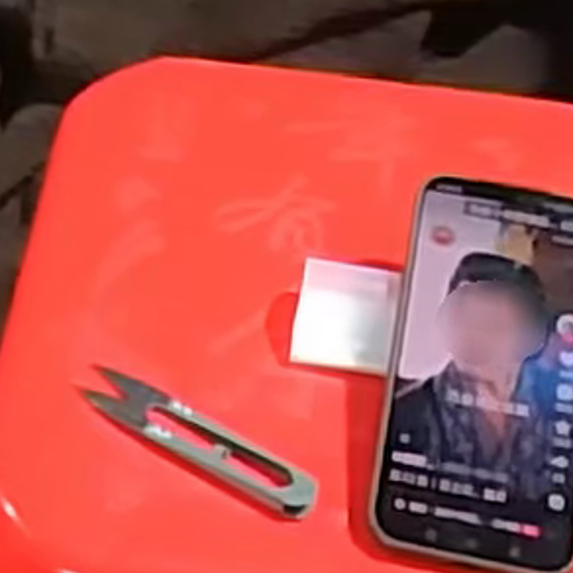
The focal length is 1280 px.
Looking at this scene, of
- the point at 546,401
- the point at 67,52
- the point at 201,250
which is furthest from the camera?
the point at 67,52

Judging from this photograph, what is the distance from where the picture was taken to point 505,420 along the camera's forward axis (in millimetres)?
487

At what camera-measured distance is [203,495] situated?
47.2 cm

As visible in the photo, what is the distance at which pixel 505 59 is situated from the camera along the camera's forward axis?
112.6cm

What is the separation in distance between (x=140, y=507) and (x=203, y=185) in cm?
17.1

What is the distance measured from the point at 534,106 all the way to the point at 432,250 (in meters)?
0.157

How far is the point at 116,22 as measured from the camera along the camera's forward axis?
3.000 feet

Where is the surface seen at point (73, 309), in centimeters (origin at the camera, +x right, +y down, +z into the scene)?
(-8.8, 0.9, 52.3)

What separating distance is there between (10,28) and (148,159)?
395mm

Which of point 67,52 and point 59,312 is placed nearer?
point 59,312

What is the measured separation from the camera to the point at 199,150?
60.0cm

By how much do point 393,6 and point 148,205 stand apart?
1.623 ft

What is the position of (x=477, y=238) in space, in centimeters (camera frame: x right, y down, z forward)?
(7.6, -1.9, 52.5)

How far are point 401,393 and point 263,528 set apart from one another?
2.89 inches

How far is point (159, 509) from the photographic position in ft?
1.547

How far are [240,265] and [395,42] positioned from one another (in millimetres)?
512

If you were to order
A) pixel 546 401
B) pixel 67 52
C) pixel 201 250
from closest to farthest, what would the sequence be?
pixel 546 401 → pixel 201 250 → pixel 67 52

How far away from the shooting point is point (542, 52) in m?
1.148

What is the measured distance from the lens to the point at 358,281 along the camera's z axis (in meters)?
0.521

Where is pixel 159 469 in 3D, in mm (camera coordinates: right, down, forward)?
(-47, 69, 475)

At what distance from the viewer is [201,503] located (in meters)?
0.471
